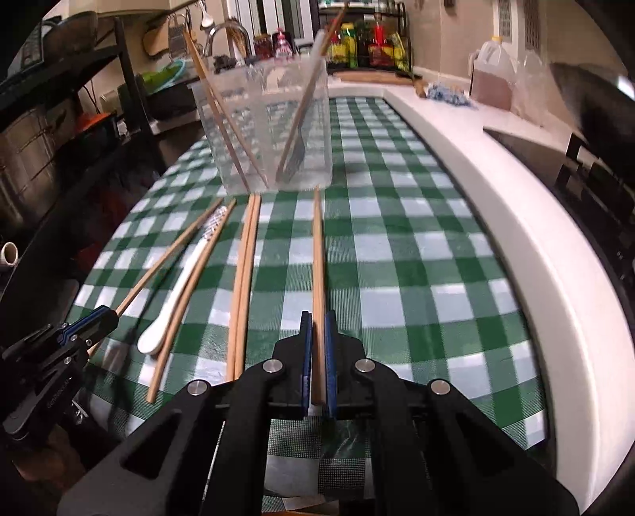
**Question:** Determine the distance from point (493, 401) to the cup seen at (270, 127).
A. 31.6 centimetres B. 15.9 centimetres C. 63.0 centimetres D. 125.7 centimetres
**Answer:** A

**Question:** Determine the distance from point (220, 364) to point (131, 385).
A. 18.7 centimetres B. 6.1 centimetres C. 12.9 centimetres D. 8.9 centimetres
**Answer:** D

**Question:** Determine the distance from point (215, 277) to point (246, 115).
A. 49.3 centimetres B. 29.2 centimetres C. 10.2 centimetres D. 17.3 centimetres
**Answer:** D

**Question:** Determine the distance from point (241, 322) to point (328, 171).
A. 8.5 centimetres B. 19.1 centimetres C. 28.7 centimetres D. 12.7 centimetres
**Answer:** B

